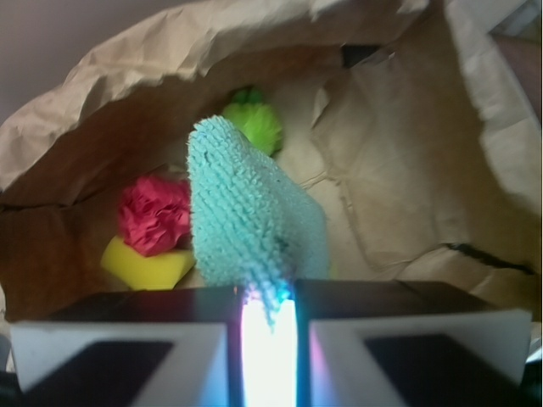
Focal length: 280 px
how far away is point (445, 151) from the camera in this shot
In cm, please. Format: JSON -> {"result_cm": 17.6}
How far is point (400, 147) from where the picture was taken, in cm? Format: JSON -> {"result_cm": 19.8}
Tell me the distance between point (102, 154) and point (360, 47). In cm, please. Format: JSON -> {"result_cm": 19.7}
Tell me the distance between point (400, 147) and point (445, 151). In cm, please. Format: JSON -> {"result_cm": 3.1}
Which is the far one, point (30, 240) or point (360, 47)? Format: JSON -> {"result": "point (360, 47)"}
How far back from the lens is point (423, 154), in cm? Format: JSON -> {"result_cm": 18.9}
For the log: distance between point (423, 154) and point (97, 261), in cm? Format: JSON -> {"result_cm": 25.7}
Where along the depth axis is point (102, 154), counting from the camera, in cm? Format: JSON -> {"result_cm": 18.8}
